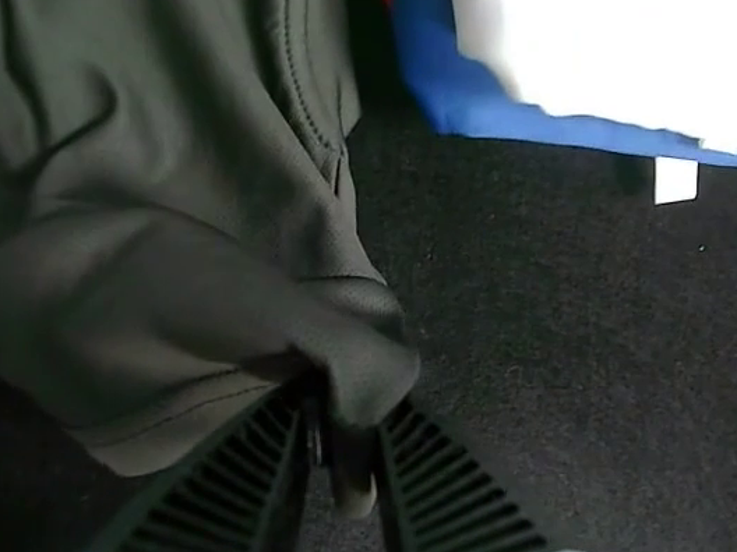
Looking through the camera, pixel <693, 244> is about 25 centimetres away.
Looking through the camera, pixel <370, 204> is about 22 centimetres away.
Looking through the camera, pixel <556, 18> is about 16 centimetres away.
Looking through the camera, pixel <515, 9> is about 16 centimetres away.
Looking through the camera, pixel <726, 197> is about 25 centimetres away.
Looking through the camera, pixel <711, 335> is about 24 centimetres away.
